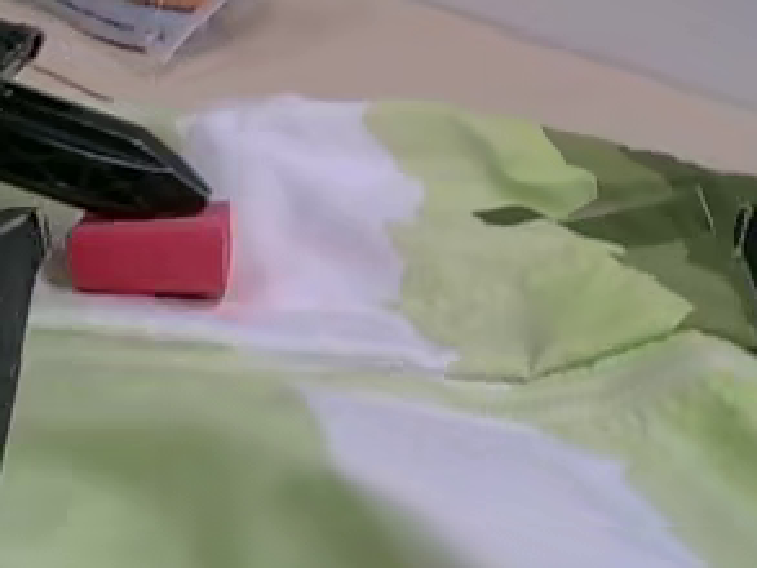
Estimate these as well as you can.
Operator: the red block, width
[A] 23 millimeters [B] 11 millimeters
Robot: [A] 23 millimeters
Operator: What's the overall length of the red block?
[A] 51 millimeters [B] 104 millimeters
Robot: [A] 51 millimeters
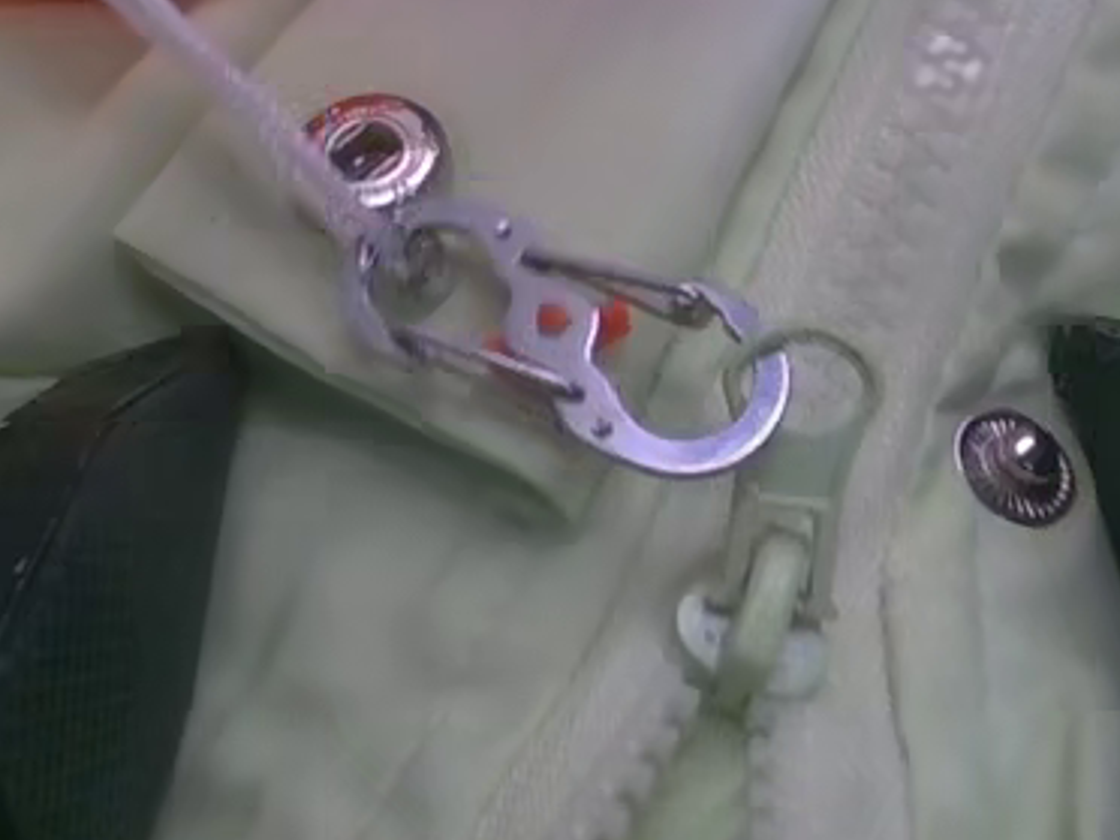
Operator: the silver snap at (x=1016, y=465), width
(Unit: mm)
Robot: 10 millimeters.
